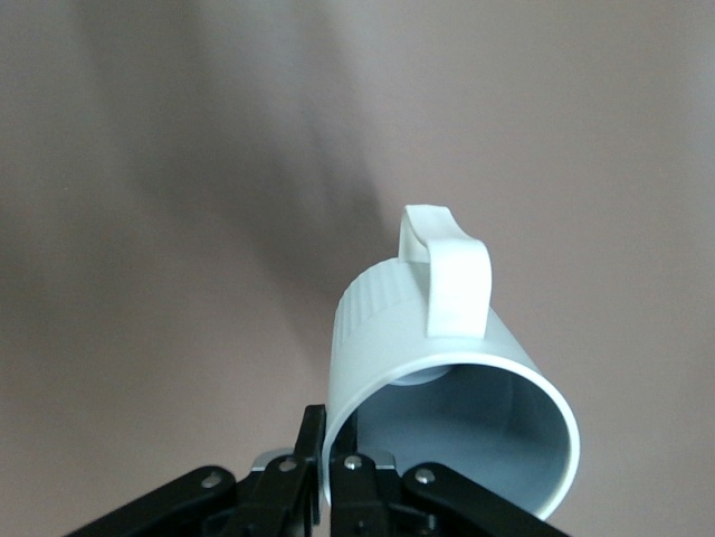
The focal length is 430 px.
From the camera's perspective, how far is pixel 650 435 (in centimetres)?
29.5

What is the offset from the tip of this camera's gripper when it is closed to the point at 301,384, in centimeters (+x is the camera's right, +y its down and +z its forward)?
(-2.9, 1.6, 12.4)

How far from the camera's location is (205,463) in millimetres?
284

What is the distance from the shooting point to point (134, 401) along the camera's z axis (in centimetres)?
28.5

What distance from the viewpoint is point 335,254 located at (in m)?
0.288

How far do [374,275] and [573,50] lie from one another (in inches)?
9.12

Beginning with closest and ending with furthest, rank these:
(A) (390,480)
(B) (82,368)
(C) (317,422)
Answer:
(A) (390,480)
(C) (317,422)
(B) (82,368)

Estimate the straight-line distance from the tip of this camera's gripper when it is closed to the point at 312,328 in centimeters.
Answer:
12.6

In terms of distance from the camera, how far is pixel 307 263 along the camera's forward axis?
287 millimetres

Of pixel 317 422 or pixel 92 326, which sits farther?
pixel 92 326

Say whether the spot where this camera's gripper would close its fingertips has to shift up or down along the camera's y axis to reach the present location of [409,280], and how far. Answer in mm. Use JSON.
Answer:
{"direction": "up", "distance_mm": 56}

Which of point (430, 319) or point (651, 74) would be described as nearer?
point (430, 319)

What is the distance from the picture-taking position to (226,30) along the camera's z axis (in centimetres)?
29.0

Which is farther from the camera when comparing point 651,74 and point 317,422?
point 651,74

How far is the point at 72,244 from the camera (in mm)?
286

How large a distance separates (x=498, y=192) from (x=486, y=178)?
0.042ft

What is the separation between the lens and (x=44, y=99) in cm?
28.7

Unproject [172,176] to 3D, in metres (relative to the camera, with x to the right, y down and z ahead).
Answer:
(-0.126, -0.063, 0.288)

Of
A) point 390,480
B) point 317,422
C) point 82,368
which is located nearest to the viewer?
point 390,480

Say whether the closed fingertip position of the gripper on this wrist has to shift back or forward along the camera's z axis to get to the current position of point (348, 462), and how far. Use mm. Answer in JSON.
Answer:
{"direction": "back", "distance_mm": 47}

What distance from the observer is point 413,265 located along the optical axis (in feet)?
0.582

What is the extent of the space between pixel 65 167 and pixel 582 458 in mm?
402

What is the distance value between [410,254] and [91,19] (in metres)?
0.280

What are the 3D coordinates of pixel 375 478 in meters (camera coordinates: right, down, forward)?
(0.004, 0.054, 0.112)

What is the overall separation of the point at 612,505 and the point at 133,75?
1.434 ft

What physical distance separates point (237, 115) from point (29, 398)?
0.232 meters

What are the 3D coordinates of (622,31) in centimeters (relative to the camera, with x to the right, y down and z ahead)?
(17.7, -16.1, 28.9)
